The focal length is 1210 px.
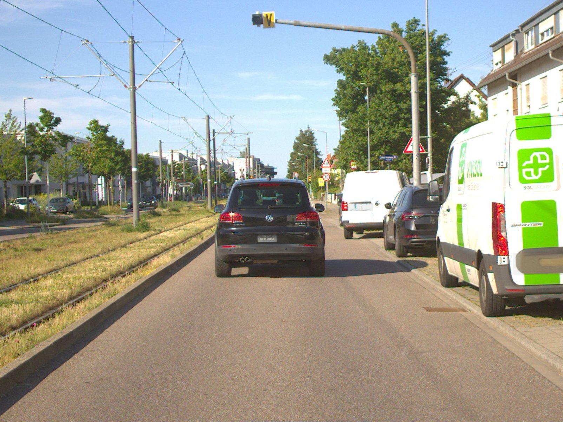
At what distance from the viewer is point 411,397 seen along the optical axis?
8.87 m

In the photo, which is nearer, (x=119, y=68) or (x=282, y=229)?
(x=282, y=229)

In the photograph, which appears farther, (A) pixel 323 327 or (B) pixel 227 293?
(B) pixel 227 293

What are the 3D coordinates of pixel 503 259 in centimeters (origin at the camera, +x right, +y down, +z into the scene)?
(241, 53, 1309)

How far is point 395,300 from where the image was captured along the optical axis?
637 inches

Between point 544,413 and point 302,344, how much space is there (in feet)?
12.7

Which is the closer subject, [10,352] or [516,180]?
[10,352]

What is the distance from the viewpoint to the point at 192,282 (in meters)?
19.2

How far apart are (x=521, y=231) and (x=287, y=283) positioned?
6.66 metres

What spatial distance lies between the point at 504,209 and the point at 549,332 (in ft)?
4.83

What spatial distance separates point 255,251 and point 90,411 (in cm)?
1084

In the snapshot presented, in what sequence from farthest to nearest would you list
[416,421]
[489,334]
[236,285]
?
1. [236,285]
2. [489,334]
3. [416,421]

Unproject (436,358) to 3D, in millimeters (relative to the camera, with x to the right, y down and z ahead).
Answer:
(1391, 1319, 10833)

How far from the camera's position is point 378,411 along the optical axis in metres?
8.39

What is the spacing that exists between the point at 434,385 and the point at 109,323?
16.3 ft

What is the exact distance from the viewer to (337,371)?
10171mm

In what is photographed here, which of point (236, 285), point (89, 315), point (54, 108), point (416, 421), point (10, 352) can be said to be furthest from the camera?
point (54, 108)

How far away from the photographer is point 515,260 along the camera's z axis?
12.8 meters

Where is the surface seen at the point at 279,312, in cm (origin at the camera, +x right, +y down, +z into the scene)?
(-2, 123, 1459)

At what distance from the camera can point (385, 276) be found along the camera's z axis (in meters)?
19.9

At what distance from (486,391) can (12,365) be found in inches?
160

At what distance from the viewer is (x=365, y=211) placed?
34263 mm

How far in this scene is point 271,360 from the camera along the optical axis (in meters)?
10.6
